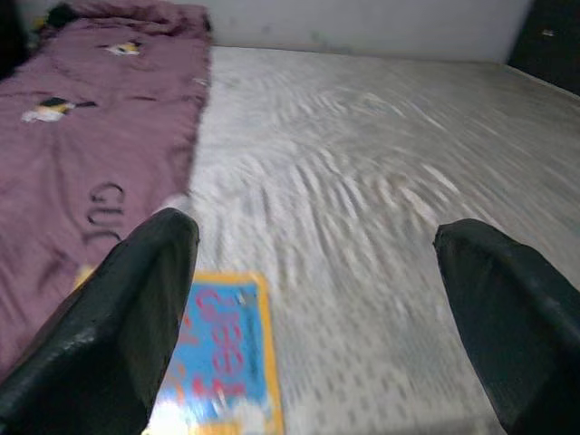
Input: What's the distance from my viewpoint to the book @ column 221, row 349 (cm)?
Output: 35 cm
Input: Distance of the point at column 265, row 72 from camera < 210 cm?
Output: yes
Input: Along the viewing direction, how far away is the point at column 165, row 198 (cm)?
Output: 51 cm
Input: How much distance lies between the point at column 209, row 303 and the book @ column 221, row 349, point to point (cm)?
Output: 5 cm
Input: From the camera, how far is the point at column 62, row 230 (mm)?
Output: 438 mm
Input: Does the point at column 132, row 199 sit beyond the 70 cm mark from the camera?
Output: no
